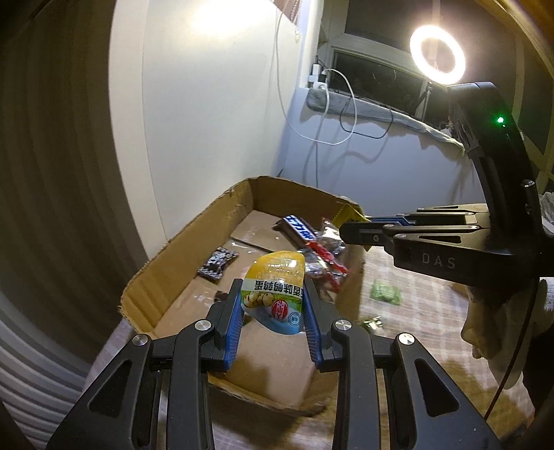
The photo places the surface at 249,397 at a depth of 9.4 cm.
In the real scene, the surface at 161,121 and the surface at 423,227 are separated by 23.6 cm, point to point.
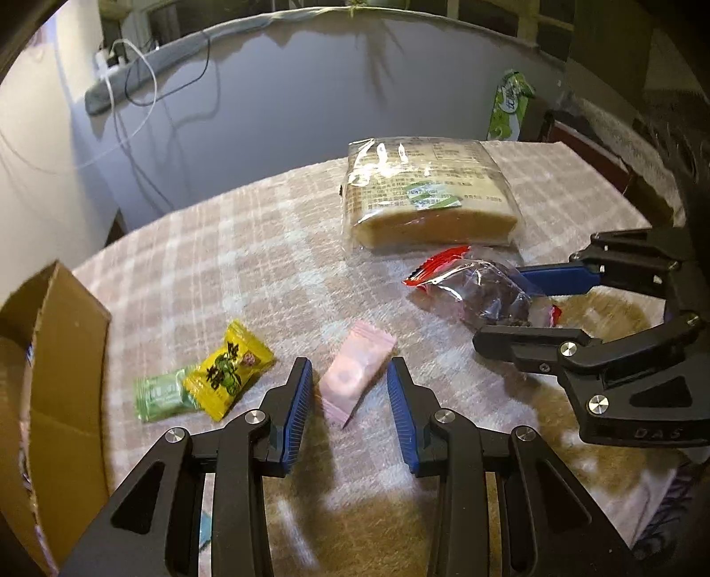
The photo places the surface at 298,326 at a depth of 14.2 cm.
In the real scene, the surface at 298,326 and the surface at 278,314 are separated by 1.4 cm, point to point.
